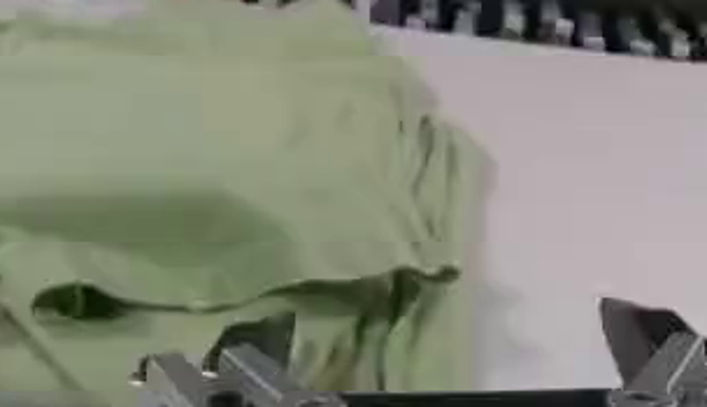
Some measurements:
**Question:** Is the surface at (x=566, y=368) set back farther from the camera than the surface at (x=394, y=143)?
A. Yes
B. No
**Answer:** B

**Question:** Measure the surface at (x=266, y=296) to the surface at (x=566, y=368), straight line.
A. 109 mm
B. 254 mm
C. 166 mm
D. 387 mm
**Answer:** A

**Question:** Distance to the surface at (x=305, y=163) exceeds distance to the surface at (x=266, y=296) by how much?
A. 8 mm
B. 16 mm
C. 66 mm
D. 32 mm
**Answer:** C

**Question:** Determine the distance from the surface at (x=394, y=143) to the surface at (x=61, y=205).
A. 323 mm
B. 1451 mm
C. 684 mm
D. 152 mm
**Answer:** D

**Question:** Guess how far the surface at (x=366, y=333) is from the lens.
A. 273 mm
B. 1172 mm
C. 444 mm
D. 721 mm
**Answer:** A

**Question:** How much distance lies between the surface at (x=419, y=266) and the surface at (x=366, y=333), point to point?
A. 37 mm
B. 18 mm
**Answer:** A

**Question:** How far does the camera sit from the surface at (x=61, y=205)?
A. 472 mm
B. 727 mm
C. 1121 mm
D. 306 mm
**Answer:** D

